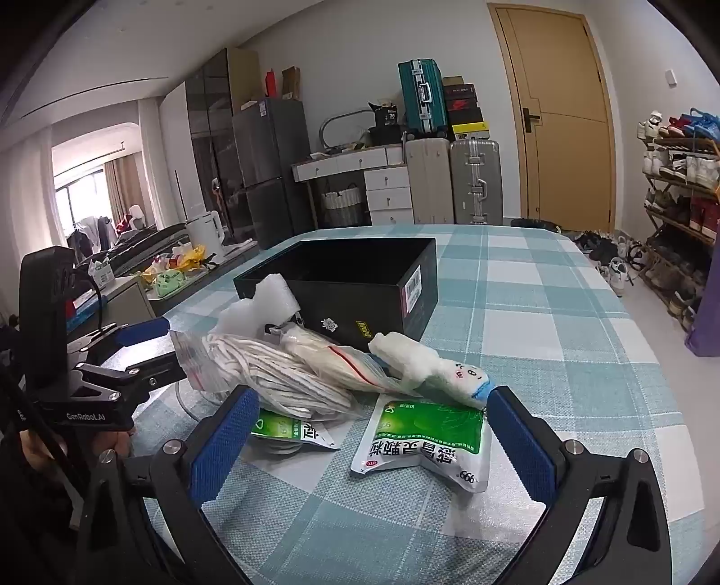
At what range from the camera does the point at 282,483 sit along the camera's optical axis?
13.9 centimetres

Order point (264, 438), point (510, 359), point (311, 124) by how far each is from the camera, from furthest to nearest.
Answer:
1. point (311, 124)
2. point (510, 359)
3. point (264, 438)

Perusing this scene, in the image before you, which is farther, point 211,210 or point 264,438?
point 211,210

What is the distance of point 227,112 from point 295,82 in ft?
2.406

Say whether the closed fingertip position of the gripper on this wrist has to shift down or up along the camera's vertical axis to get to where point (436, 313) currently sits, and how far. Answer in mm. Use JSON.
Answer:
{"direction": "up", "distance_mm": 35}

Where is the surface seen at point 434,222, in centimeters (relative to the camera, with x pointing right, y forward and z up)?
(44.5, 189.8, 65.2)

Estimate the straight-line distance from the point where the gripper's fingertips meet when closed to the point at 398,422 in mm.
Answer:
47

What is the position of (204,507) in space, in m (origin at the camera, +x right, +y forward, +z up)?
(-0.108, 0.118, -0.125)

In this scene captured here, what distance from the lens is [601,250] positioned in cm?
128.4

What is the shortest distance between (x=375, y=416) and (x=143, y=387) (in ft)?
0.481

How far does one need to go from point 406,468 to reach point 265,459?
0.091m

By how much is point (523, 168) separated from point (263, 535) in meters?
2.495

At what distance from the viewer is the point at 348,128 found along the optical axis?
2037mm

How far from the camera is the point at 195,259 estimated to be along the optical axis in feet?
2.952

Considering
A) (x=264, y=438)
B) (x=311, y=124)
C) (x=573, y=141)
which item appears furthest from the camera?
(x=311, y=124)

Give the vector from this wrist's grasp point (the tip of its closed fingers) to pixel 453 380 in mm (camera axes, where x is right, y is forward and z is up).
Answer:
(49, 35, -6)

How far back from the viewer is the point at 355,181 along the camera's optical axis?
2294 millimetres

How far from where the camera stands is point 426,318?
0.264 metres

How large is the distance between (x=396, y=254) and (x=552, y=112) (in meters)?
2.377

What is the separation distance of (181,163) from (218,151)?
73.7 cm

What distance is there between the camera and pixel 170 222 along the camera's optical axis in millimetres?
2771

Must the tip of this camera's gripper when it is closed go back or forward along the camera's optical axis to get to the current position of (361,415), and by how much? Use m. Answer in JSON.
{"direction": "forward", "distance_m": 0.051}

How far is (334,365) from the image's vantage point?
0.167 metres

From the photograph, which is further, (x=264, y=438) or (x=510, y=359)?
(x=510, y=359)

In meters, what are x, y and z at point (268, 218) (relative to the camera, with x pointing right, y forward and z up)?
(-0.978, 2.355, 0.871)

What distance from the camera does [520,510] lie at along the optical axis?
0.334ft

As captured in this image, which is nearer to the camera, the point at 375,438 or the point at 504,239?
the point at 375,438
